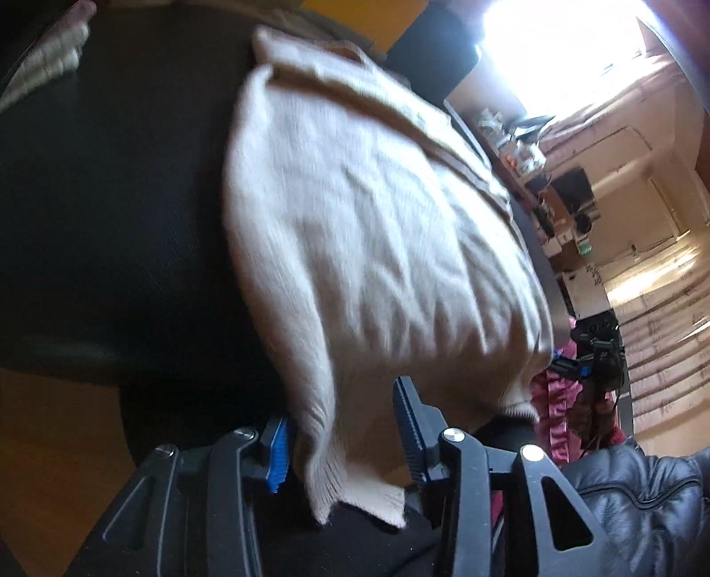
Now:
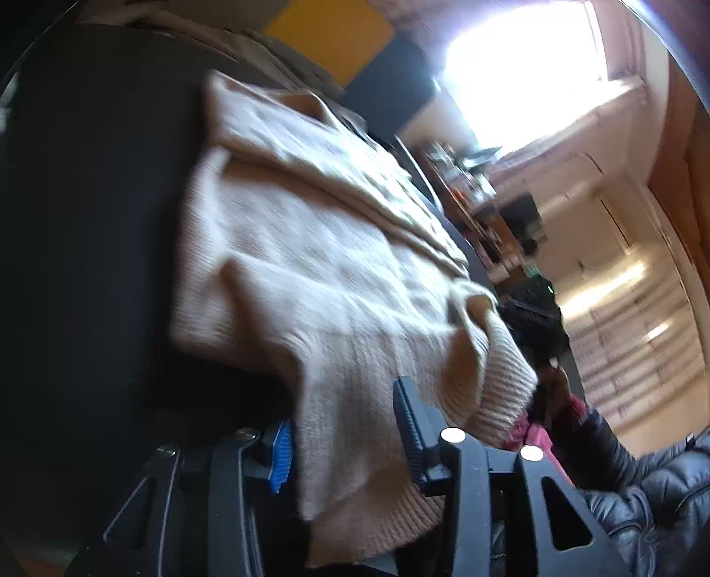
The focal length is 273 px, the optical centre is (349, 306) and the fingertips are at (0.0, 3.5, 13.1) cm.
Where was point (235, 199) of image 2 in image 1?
[280, 101]
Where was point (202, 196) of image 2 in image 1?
[251, 96]
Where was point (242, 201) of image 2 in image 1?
[286, 103]
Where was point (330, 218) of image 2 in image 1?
[367, 128]
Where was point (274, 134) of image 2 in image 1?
[313, 59]
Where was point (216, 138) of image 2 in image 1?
[263, 60]
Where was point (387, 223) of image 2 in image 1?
[424, 141]
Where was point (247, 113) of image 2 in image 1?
[292, 46]
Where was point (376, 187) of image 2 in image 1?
[412, 110]
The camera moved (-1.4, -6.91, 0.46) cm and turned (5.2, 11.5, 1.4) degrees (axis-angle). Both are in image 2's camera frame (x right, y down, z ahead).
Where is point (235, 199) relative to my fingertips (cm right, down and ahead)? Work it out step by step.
Match in image 1: (280, 101)
Lens distortion: too large to triangulate
Depth ≈ 14.5 cm
Right of the camera ≈ -6.8 cm
Down from the camera ≈ -6.4 cm
Offset = (right, down, depth) − fingertips = (-6.8, -6.4, 14.5) − (0.0, 3.5, 13.1) = (-6.8, -9.9, 1.4) cm
Between the fingers? no
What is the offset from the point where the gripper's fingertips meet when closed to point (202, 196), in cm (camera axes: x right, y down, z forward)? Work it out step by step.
Match in image 1: (251, 96)
Lens distortion: too large to triangulate
Depth ≈ 11.7 cm
Right of the camera ≈ -7.5 cm
Down from the camera ≈ -5.6 cm
Offset = (right, down, depth) − fingertips = (-7.5, -5.6, 11.7) − (0.0, 3.5, 13.1) = (-7.5, -9.1, -1.4) cm
Between the fingers? no
